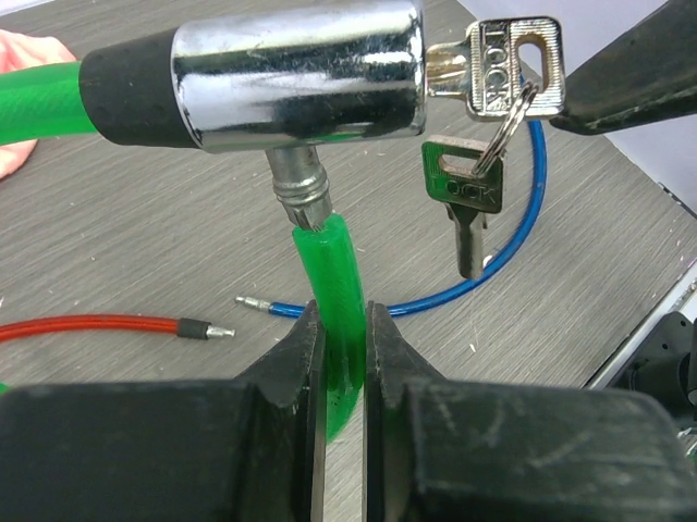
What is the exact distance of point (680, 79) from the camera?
7.4 centimetres

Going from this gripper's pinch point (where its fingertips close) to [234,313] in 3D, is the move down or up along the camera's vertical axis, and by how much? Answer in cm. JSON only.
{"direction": "down", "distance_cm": 3.0}

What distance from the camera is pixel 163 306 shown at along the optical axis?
380 millimetres

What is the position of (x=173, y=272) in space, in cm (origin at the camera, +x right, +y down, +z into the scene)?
(-16.2, 0.9, 39.4)

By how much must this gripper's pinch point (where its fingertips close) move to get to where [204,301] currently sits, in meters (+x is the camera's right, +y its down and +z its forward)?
(-0.129, 0.019, 0.238)

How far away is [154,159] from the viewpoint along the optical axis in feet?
1.434

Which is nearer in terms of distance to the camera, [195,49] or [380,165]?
[195,49]

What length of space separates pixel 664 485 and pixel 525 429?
0.010 m

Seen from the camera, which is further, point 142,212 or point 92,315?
point 142,212

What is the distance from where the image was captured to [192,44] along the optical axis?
0.220 ft

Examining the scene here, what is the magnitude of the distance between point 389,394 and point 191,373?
1.083 feet

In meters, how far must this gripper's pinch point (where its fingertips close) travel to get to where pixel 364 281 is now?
0.273

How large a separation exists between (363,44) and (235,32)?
0.067 feet

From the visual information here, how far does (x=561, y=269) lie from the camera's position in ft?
1.525

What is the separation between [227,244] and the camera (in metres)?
0.413

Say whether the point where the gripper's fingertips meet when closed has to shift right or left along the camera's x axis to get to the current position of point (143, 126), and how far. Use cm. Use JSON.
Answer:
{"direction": "left", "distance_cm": 3.3}

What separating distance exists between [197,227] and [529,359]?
0.349 m

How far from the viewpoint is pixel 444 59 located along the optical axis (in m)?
0.070

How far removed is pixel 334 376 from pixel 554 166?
503mm

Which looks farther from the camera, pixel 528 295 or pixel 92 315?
pixel 528 295

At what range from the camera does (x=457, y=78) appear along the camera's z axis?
7.0cm

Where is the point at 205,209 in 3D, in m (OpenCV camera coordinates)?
(-0.143, -0.053, 0.424)

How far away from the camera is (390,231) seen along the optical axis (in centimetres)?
44.8

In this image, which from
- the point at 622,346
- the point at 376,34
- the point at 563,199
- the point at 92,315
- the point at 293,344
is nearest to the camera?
the point at 376,34

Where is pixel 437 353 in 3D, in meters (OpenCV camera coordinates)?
(0.084, 0.086, 0.404)

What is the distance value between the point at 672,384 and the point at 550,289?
5.23 inches

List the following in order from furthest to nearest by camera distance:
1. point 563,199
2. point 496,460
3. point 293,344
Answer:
point 563,199, point 293,344, point 496,460
